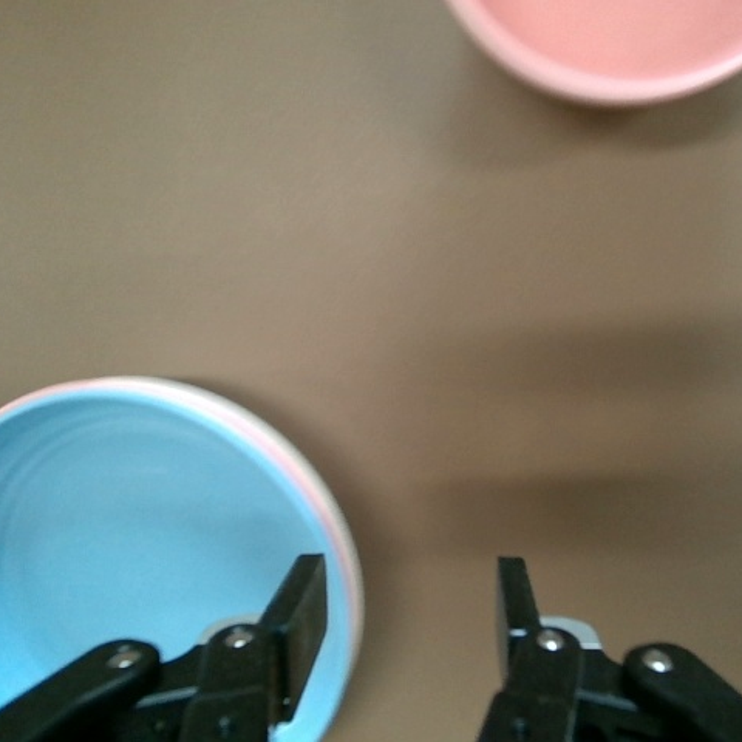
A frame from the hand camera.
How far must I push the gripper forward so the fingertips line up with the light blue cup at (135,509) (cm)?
11.5
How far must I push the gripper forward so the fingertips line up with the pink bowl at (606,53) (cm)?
7.8
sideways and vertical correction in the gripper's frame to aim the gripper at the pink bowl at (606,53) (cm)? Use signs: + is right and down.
[6.9, -17.2]
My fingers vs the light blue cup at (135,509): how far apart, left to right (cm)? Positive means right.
-13.7
